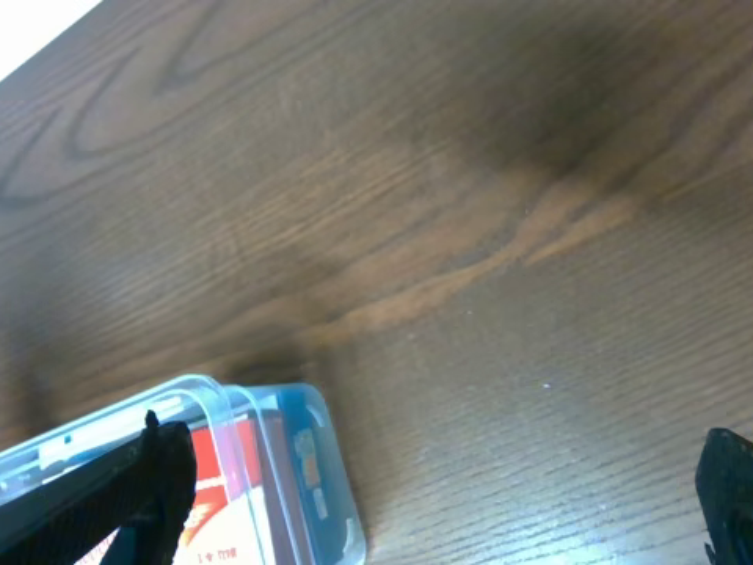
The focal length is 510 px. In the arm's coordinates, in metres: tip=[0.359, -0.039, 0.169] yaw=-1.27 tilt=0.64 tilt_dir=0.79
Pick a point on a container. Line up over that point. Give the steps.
Container: at (273, 515)
Going straight down, the gripper lands at: (562, 390)
Offset right in the picture ≈ -0.132 m
Offset up in the picture ≈ -0.061 m
Picture right, in the arm's axes = (cos(yaw), sin(yaw)) = (cos(-1.27), sin(-1.27)) = (0.296, -0.955)
Picture up, in the arm's axes = (-sin(yaw), cos(yaw)) = (0.955, 0.296)
Move = offset right × picture right + offset up × picture up = -0.132 × (0.296, -0.955) + (-0.061) × (0.955, 0.296) = (-0.097, 0.108) m
Goal = tip + move = (0.359, -0.039) + (-0.097, 0.108) = (0.262, 0.069) m
Distance to move = √((-0.097)² + 0.108²) = 0.145 m
Lined up before the move (within 0.02 m)? 0.145 ≥ 0.02, so no
